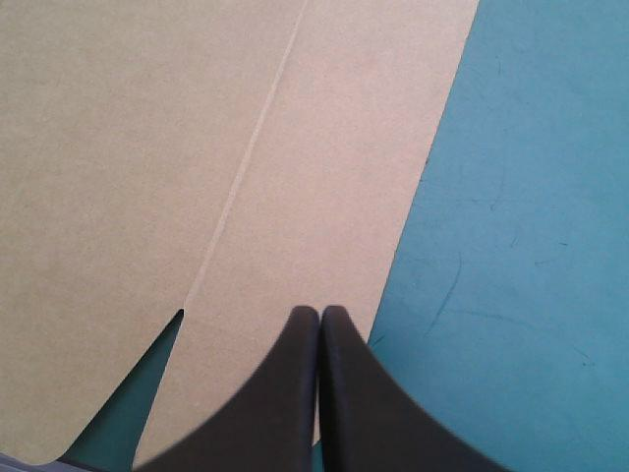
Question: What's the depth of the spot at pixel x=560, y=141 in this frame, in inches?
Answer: The depth is 11.0 in.

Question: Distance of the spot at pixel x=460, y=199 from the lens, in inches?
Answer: 10.9 in or so.

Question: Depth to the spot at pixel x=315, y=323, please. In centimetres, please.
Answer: Its depth is about 10.8 cm.

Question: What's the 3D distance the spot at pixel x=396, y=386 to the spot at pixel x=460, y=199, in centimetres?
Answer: That's roughly 20.7 cm.

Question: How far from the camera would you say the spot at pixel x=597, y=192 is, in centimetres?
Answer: Roughly 27.3 cm.

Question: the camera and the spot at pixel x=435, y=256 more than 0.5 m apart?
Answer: No

